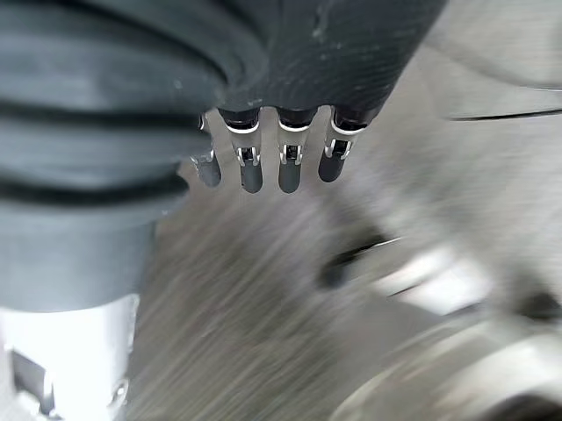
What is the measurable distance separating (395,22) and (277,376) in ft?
2.57

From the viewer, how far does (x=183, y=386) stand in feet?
2.71

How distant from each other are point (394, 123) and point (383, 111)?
0.110ft

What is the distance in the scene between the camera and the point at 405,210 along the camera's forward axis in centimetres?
57.4

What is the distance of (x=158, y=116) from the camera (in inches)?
1.93

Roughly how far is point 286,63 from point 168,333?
0.89m

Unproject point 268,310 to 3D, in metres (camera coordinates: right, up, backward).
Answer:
(0.002, -0.215, -0.706)

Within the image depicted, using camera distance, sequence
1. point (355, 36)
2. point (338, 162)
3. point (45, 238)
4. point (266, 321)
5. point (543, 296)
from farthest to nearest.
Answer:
1. point (266, 321)
2. point (543, 296)
3. point (338, 162)
4. point (355, 36)
5. point (45, 238)

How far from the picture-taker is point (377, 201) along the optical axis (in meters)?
0.59

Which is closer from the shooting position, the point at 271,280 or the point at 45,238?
the point at 45,238

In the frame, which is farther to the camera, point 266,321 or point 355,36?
point 266,321

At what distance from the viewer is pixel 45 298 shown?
1.91 inches

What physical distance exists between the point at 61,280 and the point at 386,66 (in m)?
0.10

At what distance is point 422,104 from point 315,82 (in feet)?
1.93

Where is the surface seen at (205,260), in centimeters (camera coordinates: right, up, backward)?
(-16.8, -9.3, -75.3)

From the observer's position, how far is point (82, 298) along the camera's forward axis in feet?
0.17

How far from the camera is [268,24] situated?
0.172ft

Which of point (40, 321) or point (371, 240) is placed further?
point (371, 240)

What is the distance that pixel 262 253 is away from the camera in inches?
27.40

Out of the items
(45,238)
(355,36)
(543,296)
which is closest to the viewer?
(45,238)

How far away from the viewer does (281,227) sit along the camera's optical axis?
67.1cm

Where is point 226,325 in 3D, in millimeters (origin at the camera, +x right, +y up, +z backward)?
(-110, -268, -751)
